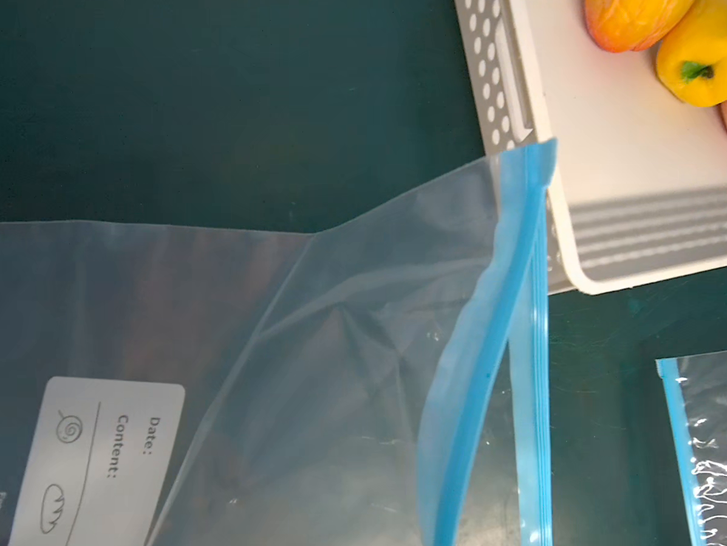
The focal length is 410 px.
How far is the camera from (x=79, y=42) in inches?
10.38

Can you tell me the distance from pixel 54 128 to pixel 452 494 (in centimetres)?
27.0

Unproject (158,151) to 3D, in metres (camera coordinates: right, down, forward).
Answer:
(-0.108, -0.060, 0.259)

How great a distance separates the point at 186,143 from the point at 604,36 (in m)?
0.298

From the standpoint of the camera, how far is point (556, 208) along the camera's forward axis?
201 millimetres

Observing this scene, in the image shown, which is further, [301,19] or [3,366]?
[301,19]

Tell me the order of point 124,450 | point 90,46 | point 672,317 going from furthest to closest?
point 672,317 → point 90,46 → point 124,450

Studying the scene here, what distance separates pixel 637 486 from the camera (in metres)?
0.266

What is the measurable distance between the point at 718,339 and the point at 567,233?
0.773ft

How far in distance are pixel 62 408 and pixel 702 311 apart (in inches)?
17.53

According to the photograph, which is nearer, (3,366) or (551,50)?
(3,366)

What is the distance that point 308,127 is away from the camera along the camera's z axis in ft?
0.899

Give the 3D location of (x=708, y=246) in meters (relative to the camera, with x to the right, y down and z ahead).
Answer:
(0.297, -0.023, 0.306)

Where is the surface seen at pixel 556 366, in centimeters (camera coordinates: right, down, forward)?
(14.1, 6.4, 27.2)

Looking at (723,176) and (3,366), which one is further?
(723,176)

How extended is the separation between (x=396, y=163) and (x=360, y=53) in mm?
70

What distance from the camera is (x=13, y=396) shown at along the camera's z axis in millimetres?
232

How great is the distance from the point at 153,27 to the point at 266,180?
97mm

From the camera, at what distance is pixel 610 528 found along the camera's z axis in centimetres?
25.8

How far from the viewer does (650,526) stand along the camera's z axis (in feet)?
0.861

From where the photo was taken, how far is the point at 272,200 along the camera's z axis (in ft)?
0.864

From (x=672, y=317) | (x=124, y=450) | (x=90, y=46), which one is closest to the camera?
(x=124, y=450)

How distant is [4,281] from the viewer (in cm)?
23.9
